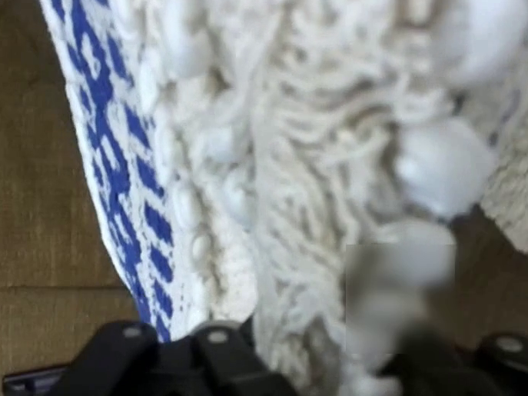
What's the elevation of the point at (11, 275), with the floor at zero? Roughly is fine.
0.00 m
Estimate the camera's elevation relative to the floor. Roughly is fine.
0.52 m
